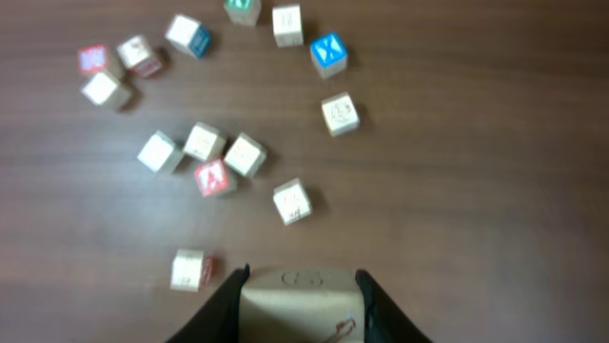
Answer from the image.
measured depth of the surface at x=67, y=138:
0.38 m
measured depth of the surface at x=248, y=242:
0.34 m
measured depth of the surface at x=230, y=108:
0.36 m
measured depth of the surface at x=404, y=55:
0.35 m
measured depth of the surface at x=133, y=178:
0.36 m
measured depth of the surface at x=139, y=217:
0.36 m
